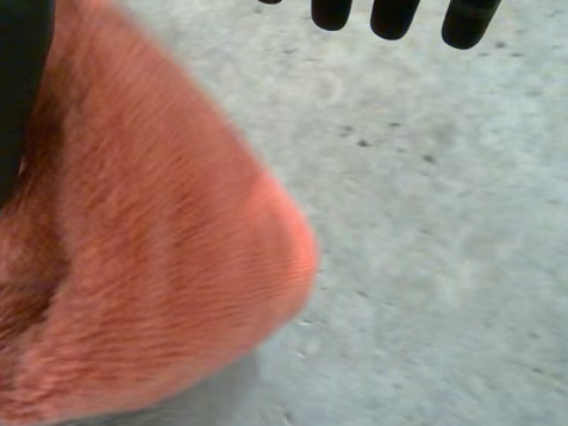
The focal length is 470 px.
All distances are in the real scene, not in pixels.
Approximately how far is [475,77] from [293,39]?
20.3 centimetres

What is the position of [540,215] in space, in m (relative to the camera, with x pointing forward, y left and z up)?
(0.530, -0.276, -0.003)

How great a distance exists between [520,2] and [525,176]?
0.612 feet

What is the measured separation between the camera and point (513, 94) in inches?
20.44

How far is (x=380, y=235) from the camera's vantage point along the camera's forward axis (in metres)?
0.537

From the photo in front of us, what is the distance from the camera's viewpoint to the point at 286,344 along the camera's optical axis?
1.809ft

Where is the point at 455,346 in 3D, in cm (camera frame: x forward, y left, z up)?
(54.5, -19.0, -14.9)

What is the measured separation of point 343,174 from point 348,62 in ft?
0.408

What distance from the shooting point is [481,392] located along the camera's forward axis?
54.9 centimetres

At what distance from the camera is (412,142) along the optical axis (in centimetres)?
52.7

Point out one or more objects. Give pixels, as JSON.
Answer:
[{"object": "orange cloth", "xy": [144, 268]}]

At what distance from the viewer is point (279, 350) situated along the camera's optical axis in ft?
1.813

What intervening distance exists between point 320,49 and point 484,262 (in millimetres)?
297

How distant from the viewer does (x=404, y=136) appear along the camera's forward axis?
52.7cm

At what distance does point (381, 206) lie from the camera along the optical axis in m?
0.534
